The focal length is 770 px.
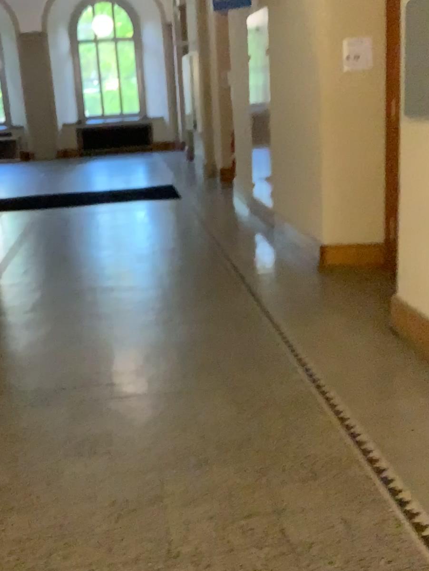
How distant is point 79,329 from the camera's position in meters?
4.88

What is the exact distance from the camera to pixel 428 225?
13.2ft

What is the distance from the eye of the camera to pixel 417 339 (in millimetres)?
4215

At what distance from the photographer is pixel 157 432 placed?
340 cm

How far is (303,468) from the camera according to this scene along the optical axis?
9.89 ft

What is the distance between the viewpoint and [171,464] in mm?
3100

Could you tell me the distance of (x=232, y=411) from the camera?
360 cm

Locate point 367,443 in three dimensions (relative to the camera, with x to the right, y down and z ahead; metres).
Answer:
(0.63, 0.65, 3.19)

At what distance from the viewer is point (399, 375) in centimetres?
393

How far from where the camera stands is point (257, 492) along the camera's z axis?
9.33 ft

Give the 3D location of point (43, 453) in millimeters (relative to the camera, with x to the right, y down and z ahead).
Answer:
(-733, 723, 3240)
